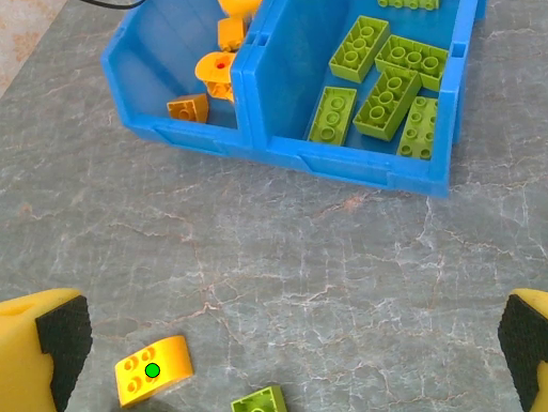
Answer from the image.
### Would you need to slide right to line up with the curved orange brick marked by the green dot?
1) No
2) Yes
1)

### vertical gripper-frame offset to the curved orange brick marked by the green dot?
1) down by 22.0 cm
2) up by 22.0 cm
1)

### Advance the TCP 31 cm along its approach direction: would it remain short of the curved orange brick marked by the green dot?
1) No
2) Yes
1)

